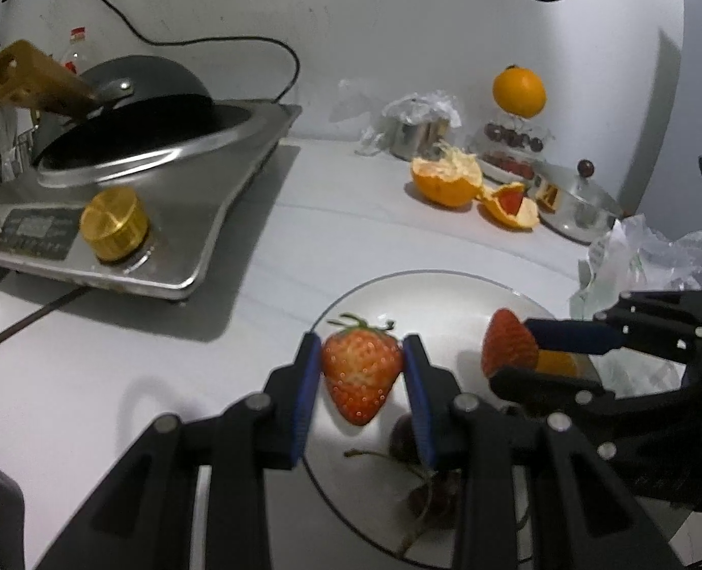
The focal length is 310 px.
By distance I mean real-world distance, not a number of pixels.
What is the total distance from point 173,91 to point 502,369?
41.5 cm

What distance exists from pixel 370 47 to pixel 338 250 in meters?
0.425

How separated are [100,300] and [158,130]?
0.540 feet

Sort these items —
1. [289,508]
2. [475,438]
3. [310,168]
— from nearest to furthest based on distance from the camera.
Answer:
[475,438] < [289,508] < [310,168]

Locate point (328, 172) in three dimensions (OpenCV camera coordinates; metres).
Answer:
(-0.032, -0.157, 0.414)

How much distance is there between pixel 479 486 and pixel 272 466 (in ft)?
0.166

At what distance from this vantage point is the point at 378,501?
0.108m

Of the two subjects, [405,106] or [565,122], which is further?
[565,122]

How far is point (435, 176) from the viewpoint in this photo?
33.4 centimetres

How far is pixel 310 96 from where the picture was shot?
49.0 cm

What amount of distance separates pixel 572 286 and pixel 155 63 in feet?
1.854

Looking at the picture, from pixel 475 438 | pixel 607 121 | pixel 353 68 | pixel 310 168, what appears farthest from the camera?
pixel 607 121

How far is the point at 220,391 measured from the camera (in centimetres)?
15.9

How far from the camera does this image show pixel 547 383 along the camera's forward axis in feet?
0.358

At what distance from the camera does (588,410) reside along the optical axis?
84 millimetres

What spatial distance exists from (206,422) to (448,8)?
0.659 m

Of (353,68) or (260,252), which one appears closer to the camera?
(260,252)

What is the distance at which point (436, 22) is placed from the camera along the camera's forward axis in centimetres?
40.0

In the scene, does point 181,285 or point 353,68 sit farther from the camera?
point 353,68

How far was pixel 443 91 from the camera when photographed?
0.416 metres

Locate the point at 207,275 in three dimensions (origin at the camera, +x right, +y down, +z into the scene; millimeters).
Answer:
(-113, -6, 228)

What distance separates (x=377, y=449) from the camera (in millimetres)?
131

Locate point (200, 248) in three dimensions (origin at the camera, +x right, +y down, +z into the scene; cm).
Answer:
(-7.6, -1.7, 14.3)
